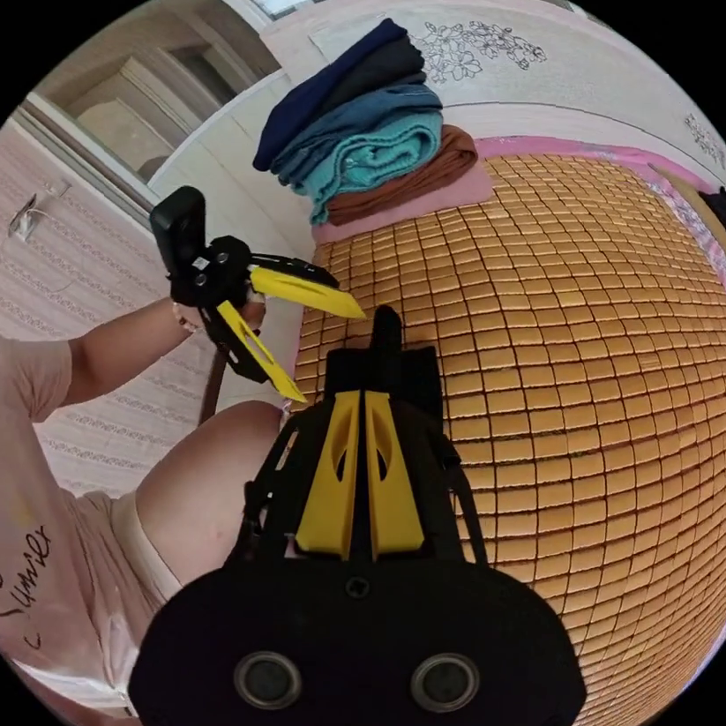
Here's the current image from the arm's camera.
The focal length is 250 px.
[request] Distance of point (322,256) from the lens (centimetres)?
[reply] 42.7cm
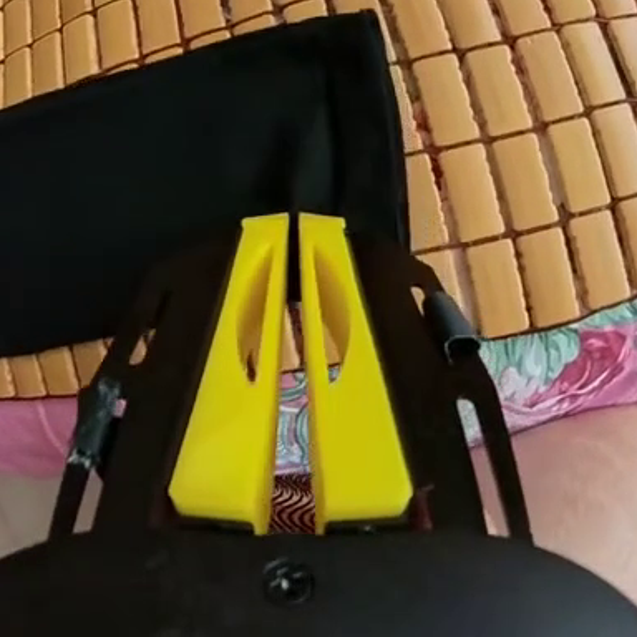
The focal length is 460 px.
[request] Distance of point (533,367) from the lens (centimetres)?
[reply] 20.2cm
